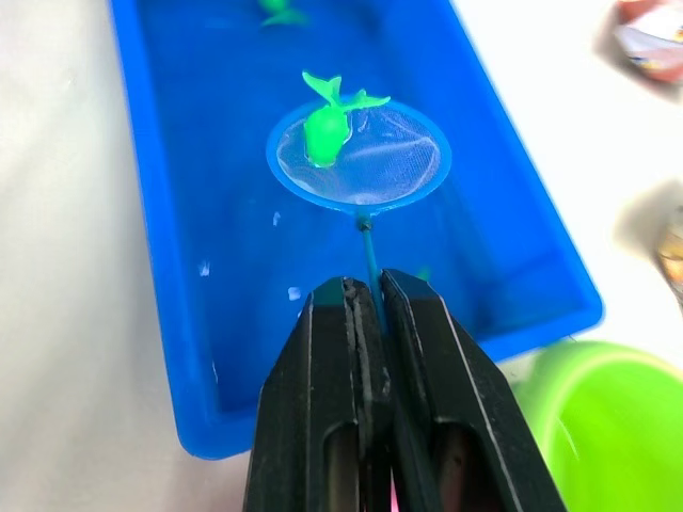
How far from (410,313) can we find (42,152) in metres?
0.245

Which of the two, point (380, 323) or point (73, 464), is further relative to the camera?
point (73, 464)

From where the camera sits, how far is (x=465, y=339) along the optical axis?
0.066 m

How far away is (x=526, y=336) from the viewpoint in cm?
18.3

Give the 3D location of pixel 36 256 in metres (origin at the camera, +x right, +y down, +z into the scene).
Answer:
(-0.152, 0.002, 0.206)

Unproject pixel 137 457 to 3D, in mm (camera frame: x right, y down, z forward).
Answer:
(-91, 91, 183)

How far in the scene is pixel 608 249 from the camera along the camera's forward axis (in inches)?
12.45

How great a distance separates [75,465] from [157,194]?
0.404 feet

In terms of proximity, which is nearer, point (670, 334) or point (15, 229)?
point (15, 229)

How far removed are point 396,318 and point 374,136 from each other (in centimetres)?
13.2

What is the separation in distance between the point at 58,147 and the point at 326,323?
235mm

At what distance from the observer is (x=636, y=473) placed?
194mm

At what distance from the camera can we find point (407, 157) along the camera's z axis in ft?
0.602

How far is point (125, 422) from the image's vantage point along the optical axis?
187mm

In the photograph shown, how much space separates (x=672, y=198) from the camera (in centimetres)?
36.1

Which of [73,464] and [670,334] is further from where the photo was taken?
[670,334]

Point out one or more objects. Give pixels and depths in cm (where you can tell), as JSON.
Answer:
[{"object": "net", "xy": [356, 160]}, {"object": "green fish", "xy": [326, 129], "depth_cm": 17.3}]

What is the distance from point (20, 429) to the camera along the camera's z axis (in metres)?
0.177
